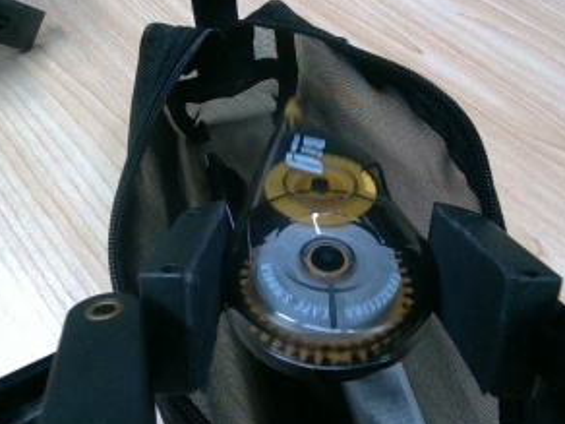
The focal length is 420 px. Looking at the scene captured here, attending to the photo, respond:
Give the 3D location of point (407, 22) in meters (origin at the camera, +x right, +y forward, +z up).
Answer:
(0.076, 0.257, 0.116)

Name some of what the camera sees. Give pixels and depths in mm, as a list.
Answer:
- black-edged olive fabric zip pouch [418,130]: 119 mm

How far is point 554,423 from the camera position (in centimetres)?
6.7

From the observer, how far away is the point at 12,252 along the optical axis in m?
0.18

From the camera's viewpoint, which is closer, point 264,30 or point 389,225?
point 389,225

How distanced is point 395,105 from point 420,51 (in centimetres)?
13.8

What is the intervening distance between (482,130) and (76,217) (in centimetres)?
20.0

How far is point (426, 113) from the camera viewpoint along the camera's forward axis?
11.9cm

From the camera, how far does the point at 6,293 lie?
16.8 centimetres

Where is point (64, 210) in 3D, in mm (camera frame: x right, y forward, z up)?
(-97, 188, 1)

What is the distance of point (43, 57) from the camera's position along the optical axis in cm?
23.8

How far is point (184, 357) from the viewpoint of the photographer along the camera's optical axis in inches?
2.93

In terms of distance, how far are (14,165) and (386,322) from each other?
19.3 centimetres

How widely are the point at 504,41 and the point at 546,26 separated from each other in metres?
0.03

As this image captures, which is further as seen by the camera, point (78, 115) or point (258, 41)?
point (78, 115)

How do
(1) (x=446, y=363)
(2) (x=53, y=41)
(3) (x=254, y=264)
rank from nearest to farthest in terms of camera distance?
(3) (x=254, y=264) < (1) (x=446, y=363) < (2) (x=53, y=41)

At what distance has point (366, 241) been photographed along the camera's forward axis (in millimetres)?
92

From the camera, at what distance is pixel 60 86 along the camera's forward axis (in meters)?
0.23
